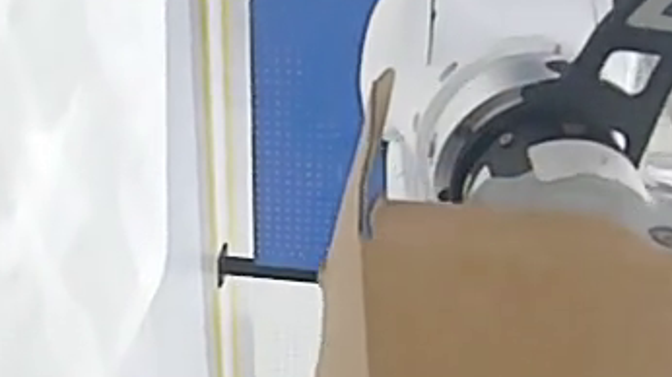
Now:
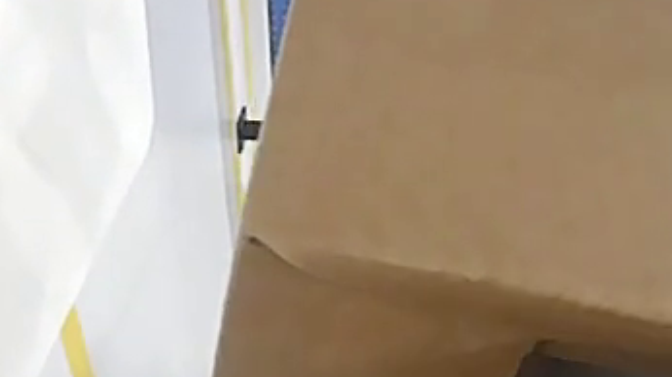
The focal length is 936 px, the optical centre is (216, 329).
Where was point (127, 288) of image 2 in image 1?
out of view
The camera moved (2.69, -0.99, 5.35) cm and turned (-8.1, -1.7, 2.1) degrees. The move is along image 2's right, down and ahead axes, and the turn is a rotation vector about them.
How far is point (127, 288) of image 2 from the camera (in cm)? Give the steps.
In image 1: out of view, so can't triangulate
Depth by eye ≈ 250.8 cm
